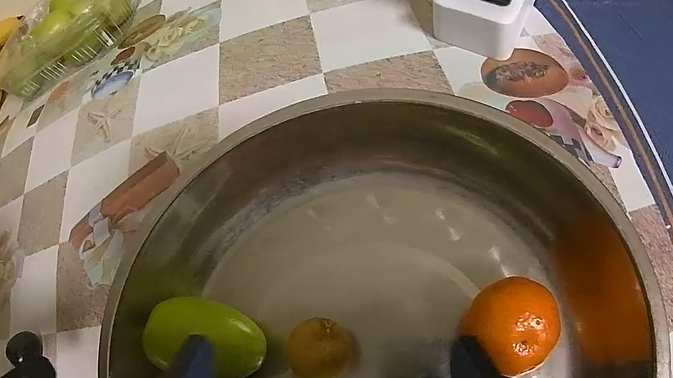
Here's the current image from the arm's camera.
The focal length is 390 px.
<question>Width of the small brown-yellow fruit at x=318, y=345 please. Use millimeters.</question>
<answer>About 26mm.</answer>
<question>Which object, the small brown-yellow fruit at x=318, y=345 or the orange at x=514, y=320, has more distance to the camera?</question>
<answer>The small brown-yellow fruit lies farther out.</answer>
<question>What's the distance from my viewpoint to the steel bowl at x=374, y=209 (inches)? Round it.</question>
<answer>I'd say 7in.</answer>
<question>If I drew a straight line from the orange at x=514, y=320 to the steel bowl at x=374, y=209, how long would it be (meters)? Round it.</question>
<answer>0.08m</answer>
